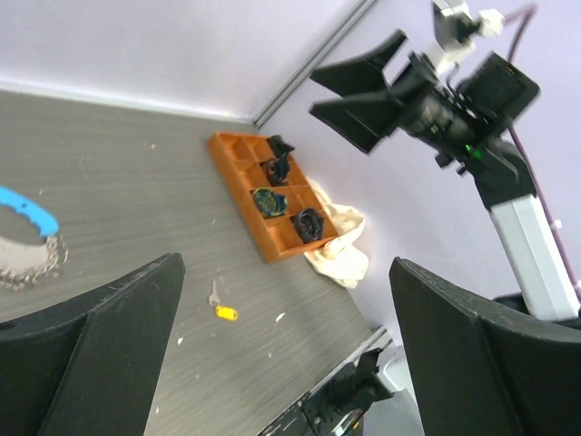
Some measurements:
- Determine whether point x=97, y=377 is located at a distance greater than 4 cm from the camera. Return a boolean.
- true
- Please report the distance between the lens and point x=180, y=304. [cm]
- approx. 61.4 cm
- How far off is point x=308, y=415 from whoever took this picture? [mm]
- approx. 660 mm
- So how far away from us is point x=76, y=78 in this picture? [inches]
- approx. 27.3 in
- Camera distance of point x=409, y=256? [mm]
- approx. 934 mm
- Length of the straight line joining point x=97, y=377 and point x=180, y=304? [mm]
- approx. 561 mm
